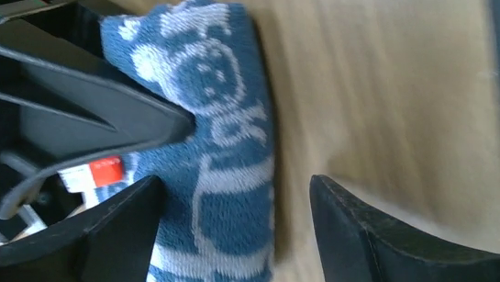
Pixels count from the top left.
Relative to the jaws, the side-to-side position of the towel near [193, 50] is 0.6 inches left.
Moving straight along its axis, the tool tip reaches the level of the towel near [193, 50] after 0.9 inches.
